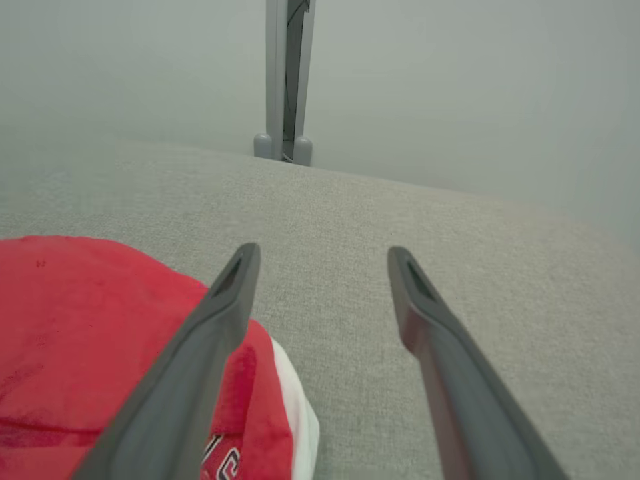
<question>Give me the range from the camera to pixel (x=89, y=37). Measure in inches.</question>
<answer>The camera is 22.9 in from pixel (x=89, y=37).</answer>
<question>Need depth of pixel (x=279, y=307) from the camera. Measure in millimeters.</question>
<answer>It's about 214 mm away.</answer>
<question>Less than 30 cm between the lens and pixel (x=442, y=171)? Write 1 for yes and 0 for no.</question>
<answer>0</answer>
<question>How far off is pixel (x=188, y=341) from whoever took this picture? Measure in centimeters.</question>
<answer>It's 7.2 cm away.</answer>
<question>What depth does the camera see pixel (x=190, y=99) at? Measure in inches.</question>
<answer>Close to 25.5 in.</answer>
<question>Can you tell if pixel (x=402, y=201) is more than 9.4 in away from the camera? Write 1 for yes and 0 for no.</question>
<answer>1</answer>
